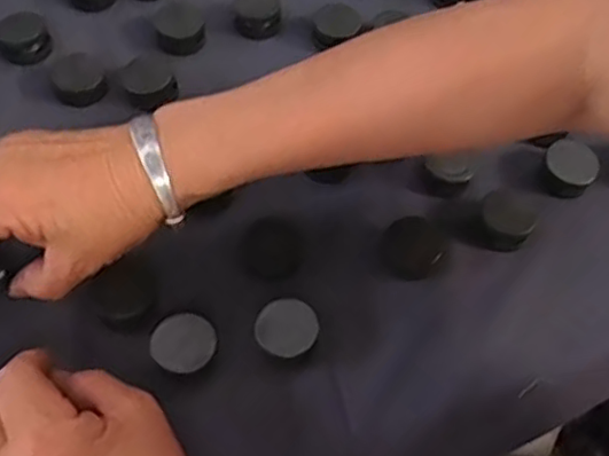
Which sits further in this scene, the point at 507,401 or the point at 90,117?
the point at 90,117

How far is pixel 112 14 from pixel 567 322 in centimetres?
37.0

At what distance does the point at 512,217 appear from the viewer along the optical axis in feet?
1.325

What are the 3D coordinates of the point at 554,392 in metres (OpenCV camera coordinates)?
(0.133, 0.088, 0.375)

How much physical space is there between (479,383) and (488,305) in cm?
4.6

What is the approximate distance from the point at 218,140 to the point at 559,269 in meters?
0.210

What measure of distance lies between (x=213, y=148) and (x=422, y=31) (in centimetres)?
10.8

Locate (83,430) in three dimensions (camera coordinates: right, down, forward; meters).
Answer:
(-0.090, 0.083, 0.296)

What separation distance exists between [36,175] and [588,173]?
0.311m

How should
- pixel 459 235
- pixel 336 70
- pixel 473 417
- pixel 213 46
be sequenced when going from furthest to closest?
pixel 213 46 > pixel 459 235 > pixel 473 417 > pixel 336 70

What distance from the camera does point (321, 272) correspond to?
0.400 meters

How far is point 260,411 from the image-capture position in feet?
1.202

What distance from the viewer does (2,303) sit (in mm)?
378

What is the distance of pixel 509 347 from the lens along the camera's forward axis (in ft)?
1.262

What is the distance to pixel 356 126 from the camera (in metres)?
0.328

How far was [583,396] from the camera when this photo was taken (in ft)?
1.240

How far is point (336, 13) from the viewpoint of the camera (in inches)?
19.51

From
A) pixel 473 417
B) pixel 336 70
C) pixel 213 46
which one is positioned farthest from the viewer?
pixel 213 46

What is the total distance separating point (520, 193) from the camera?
0.424 m

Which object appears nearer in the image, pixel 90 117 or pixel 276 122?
pixel 276 122

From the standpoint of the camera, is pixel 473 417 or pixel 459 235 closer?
pixel 473 417

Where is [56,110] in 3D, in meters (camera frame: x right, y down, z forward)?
(-0.158, -0.075, 0.464)
